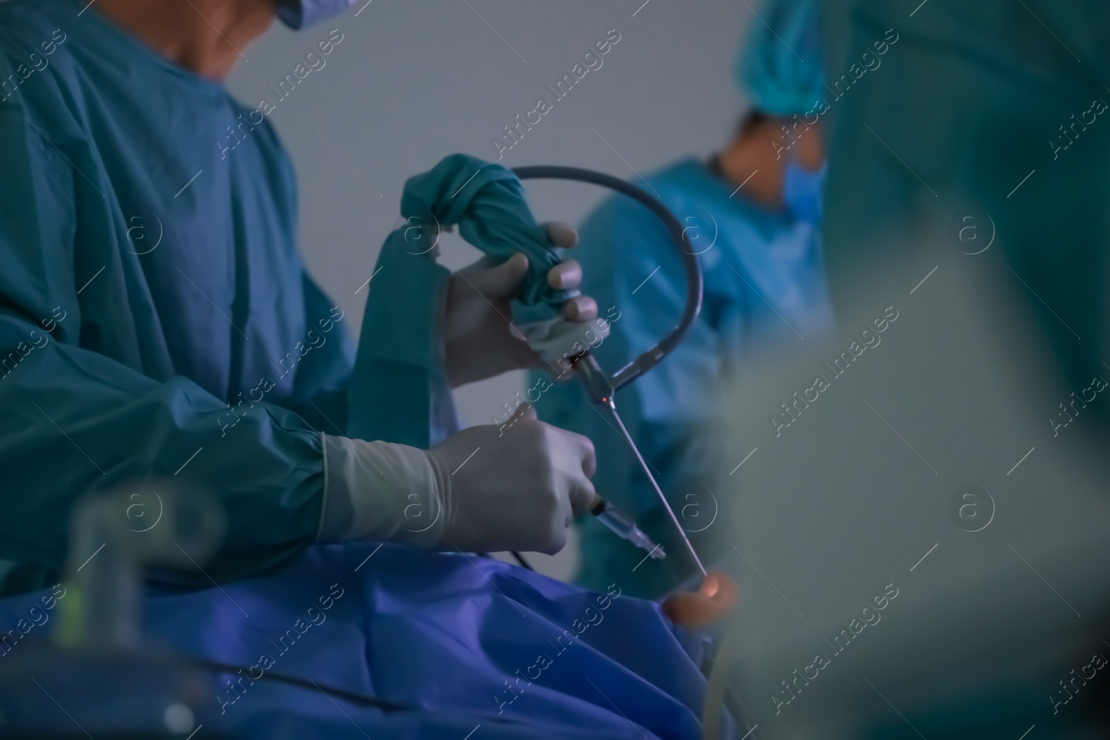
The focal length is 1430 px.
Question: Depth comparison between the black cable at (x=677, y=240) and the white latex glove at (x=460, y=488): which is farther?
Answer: Looks like the black cable.

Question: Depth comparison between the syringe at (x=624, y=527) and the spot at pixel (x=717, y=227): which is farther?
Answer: Looks like the spot at pixel (x=717, y=227).

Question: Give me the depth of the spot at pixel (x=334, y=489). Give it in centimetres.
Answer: Looks like 85.0 centimetres.

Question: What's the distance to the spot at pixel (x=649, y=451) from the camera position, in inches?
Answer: 47.8 inches.

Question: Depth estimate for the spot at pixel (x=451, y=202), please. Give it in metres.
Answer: Roughly 1.029 metres.

